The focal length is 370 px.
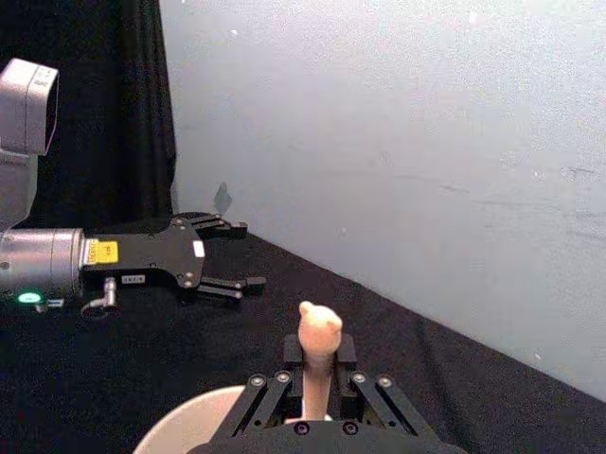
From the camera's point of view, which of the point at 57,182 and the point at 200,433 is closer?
the point at 200,433

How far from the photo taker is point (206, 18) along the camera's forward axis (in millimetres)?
719

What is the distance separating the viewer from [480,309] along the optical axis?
1.473ft

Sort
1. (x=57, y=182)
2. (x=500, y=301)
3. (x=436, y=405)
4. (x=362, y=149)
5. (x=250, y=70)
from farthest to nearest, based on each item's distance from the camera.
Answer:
(x=57, y=182)
(x=250, y=70)
(x=362, y=149)
(x=500, y=301)
(x=436, y=405)

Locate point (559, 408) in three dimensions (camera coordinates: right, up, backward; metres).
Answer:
(0.246, -0.173, -0.353)

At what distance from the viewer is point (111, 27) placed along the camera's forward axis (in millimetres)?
822

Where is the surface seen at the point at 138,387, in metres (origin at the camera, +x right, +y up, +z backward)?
(-0.154, -0.152, -0.352)

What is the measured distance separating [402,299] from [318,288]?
121 mm

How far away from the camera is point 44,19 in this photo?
2.464ft

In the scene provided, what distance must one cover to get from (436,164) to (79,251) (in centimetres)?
38.7

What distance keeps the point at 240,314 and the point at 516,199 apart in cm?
34.9

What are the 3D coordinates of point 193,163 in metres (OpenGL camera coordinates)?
(-0.250, 0.150, -0.870)

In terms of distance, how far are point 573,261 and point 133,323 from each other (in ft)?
1.601

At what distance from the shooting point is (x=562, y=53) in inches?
13.47

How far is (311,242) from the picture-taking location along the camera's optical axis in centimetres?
63.7

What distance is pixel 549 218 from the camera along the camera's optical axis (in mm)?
378

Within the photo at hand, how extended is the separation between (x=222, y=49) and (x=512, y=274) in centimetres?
62.0

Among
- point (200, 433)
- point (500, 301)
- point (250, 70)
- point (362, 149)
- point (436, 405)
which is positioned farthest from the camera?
point (250, 70)

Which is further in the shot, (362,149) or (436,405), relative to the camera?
(362,149)

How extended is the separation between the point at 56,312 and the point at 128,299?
8.2 cm

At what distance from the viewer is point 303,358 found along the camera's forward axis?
0.481 ft

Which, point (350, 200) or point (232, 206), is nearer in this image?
point (350, 200)

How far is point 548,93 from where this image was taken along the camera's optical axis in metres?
0.356
